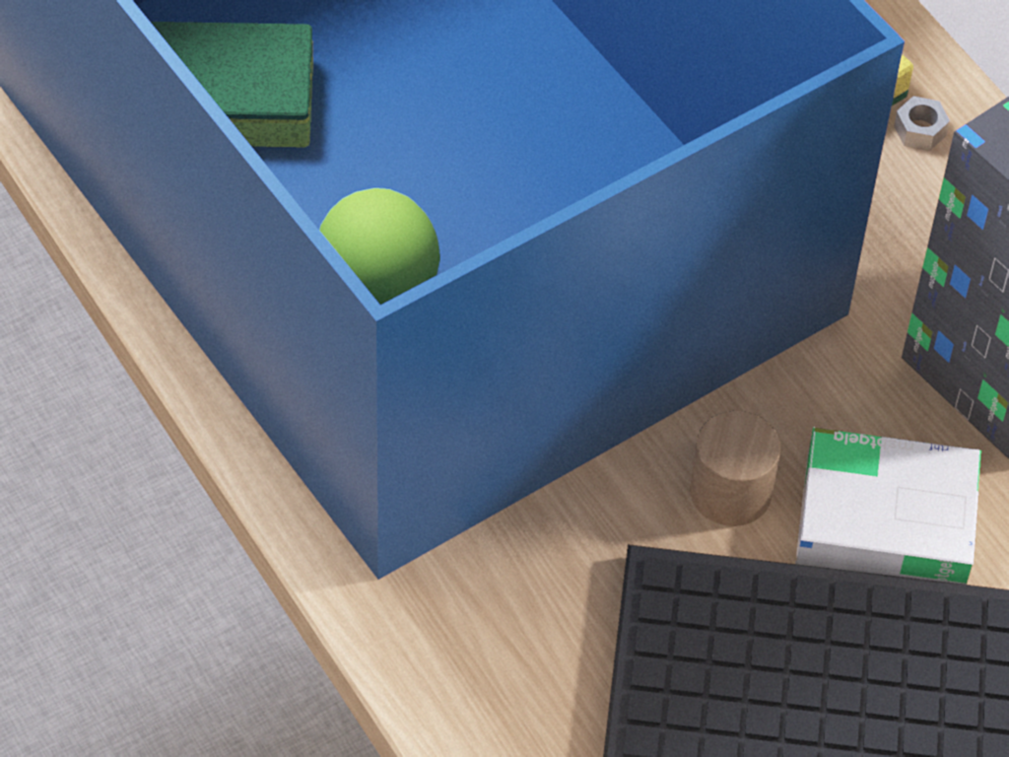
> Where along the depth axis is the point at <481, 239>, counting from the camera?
around 1.66 metres
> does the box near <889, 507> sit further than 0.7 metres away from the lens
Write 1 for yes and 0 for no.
1
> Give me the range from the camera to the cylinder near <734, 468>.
around 1.53 metres
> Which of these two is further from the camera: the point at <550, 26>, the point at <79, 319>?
the point at <79, 319>
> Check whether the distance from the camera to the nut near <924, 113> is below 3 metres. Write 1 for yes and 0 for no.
1
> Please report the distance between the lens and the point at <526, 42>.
around 1.74 metres
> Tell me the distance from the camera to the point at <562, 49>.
around 1.74 metres
